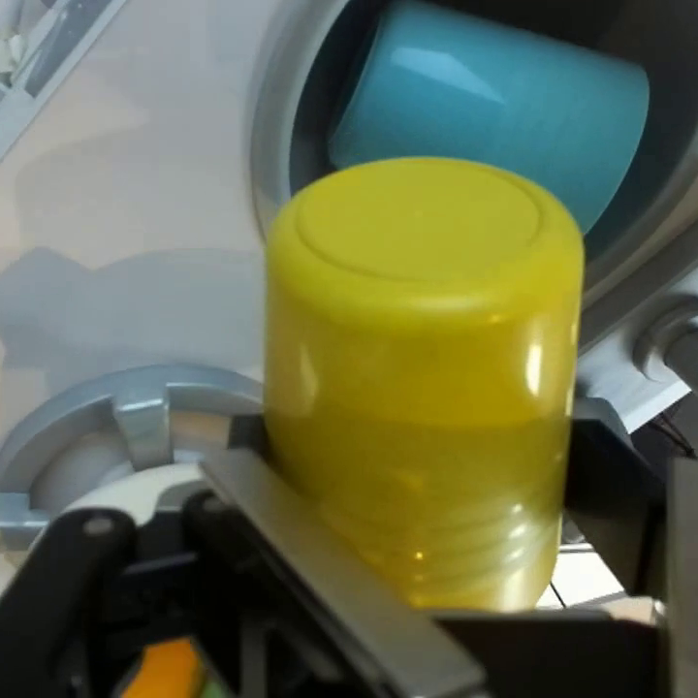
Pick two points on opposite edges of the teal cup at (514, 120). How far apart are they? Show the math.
True size ≈ 8.8 cm
Edges: (355, 78), (634, 153)
Apparent size = √((634 − 355)² + (153 − 78)²) = 289 px
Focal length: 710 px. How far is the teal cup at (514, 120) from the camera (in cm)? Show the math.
Distance = focal length × true size ÷ apparent size = 710 × 8.8 ÷ 289 = 21.6 cm
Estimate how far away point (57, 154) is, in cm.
18.9
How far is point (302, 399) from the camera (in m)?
0.126
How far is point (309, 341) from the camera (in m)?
0.119
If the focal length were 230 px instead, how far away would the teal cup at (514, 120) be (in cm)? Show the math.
Distance = focal length × true size ÷ apparent size = 230 × 8.8 ÷ 289 = 7.0 cm
